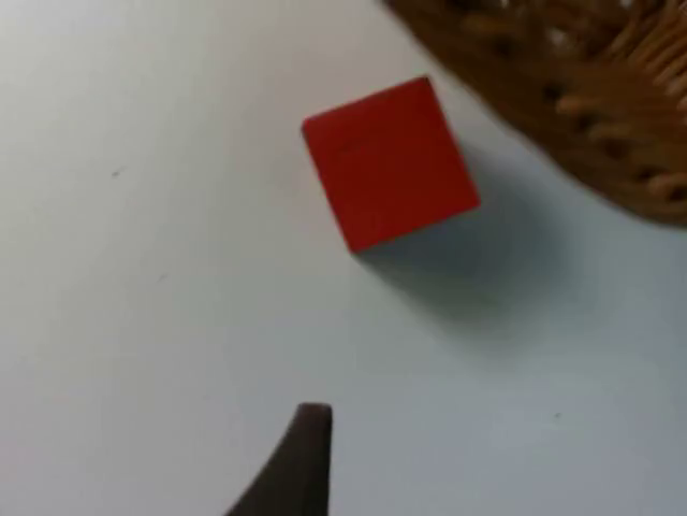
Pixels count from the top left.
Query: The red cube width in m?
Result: Close to 0.047 meters.
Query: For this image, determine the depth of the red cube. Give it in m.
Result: About 0.221 meters.
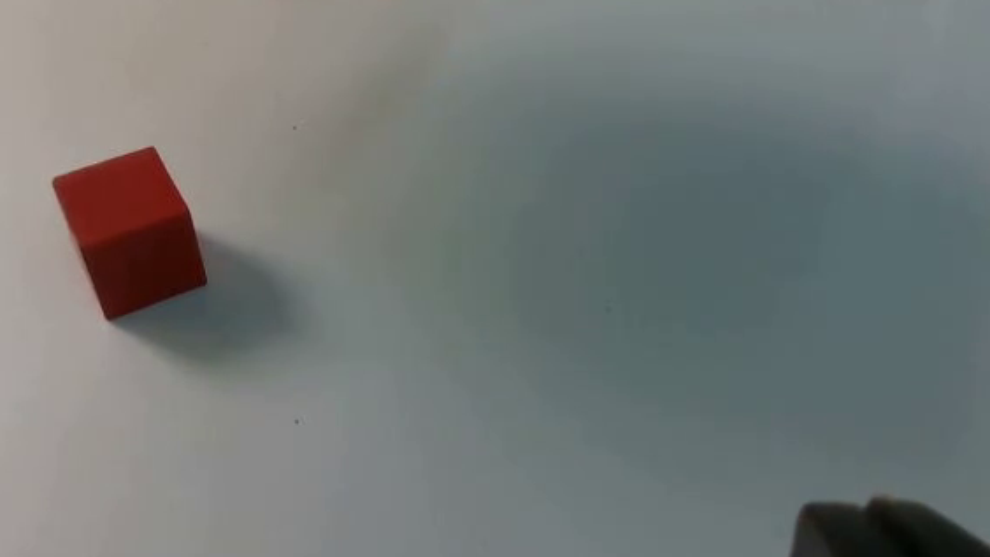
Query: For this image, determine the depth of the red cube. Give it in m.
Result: About 0.472 meters.
